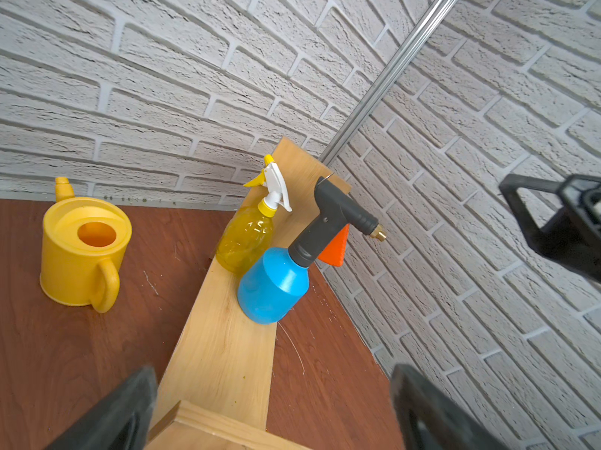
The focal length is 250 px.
The spot at pixel (451, 64) is how far from the camera in millimeters? Just the number.
=> 633
Does the spot at pixel (335, 402) fall at a range of less than 200mm from the camera? Answer yes or no.
=> no
Looking at this photo, what's the depth of the spot at pixel (403, 336) in millimeters? Just the number.
=> 695
